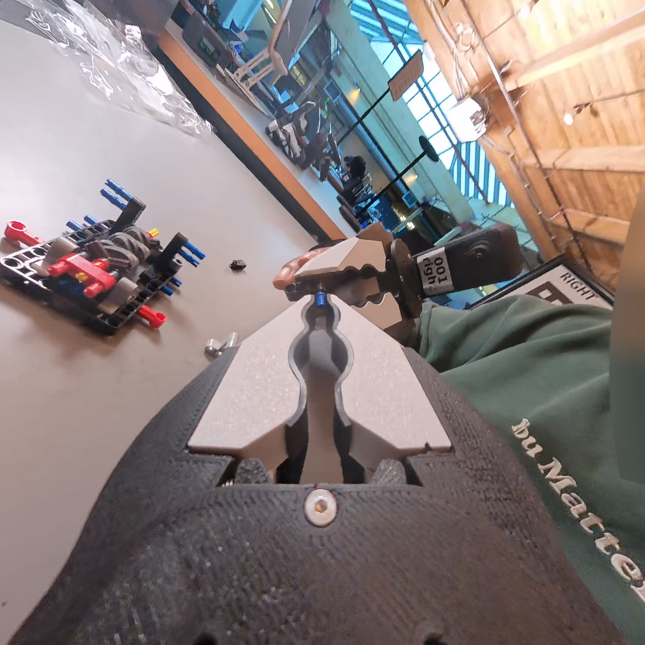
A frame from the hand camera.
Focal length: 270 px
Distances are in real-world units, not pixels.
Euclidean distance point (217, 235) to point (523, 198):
6.05 m.
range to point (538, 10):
2.97 m.
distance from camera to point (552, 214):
4.61 m.
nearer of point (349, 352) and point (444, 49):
Point (349, 352).
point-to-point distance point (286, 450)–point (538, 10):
5.11 m.
